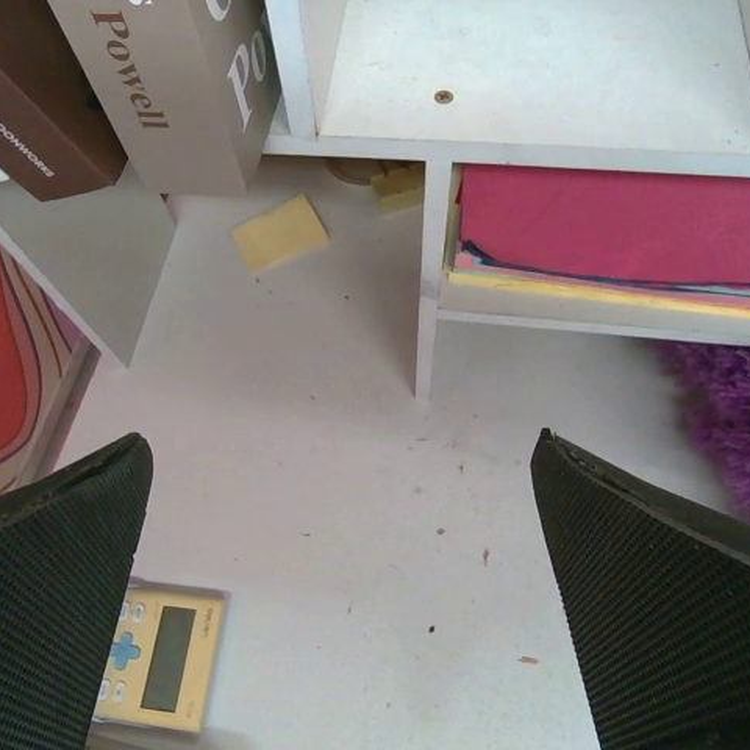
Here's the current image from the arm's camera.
Operator: A lid slides in horizontally and hides the yellow note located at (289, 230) only after hiding the yellow calculator. From which side of the image does it enter: right or left? Return JSON.
Robot: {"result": "left"}
Operator: After rotating the picture half a turn, is the yellow note on the left or right of the yellow calculator? Return JSON.
Robot: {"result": "left"}
